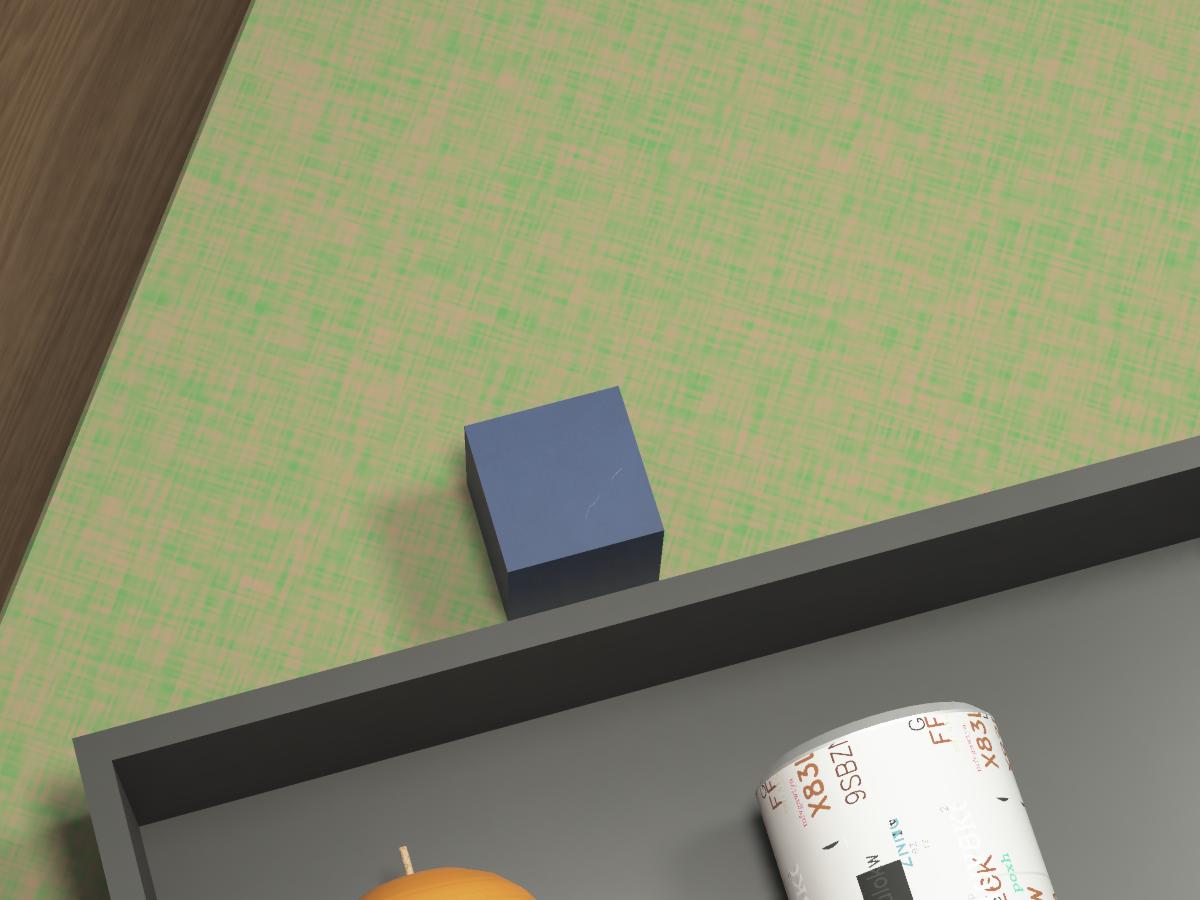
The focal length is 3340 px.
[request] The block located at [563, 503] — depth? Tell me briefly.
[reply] Close to 100.7 cm.
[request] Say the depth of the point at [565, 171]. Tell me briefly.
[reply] 110.2 cm, roughly.
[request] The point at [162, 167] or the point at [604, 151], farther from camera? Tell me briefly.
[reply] I'd go with the point at [162, 167].
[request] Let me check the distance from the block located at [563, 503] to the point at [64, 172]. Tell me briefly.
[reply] Around 82.3 cm, point to point.
